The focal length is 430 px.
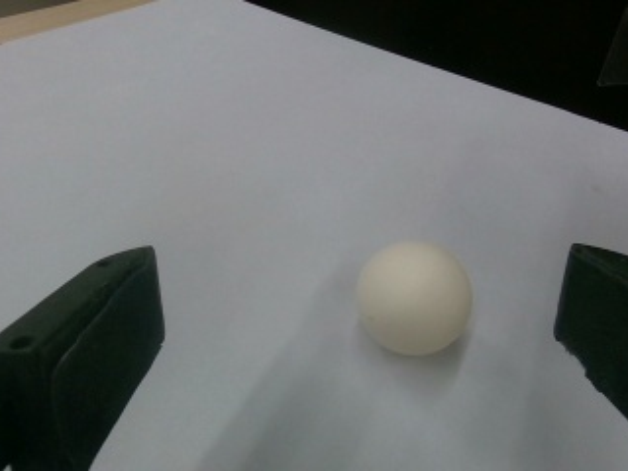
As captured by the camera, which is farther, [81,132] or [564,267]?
[81,132]

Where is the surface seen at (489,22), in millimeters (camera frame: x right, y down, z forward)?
(256, -311, 617)

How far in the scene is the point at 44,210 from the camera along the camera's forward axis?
0.192 metres

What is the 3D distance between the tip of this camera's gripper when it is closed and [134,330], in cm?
5.8

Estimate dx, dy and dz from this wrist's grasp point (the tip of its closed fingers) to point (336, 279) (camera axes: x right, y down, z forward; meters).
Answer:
(-0.001, 0.011, 0.066)

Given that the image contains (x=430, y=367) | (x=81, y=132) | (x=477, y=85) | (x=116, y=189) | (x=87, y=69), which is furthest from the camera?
(x=477, y=85)

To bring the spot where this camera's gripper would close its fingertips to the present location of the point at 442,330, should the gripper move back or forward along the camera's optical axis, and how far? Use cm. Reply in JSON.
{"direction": "forward", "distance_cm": 2.4}

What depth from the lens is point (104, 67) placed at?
287 millimetres

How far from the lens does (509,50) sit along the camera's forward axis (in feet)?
2.022

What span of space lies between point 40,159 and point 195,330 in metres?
0.134

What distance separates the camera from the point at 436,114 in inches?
11.09

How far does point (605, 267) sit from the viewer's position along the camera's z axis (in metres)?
0.073

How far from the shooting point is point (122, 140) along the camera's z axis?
0.234 metres

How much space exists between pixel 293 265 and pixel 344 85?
0.549 ft

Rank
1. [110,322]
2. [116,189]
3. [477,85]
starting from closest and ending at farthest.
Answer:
[110,322] → [116,189] → [477,85]

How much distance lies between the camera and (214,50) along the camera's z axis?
320 mm

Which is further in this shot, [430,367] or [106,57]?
[106,57]

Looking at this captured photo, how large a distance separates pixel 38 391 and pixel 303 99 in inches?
9.95

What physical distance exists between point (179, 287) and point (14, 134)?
14.4 centimetres

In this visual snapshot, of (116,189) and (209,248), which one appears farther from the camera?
(116,189)

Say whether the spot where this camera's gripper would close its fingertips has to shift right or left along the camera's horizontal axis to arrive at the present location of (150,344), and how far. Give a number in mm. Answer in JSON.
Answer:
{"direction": "left", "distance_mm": 41}

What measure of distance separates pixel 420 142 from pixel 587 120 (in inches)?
5.24

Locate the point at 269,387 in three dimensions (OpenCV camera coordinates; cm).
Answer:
(-1.5, 5.2, 14.5)

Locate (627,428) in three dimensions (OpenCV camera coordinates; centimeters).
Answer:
(10.9, 6.7, 14.6)

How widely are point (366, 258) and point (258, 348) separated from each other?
64mm

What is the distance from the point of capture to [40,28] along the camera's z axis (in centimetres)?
36.4

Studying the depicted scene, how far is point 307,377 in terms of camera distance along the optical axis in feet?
0.488
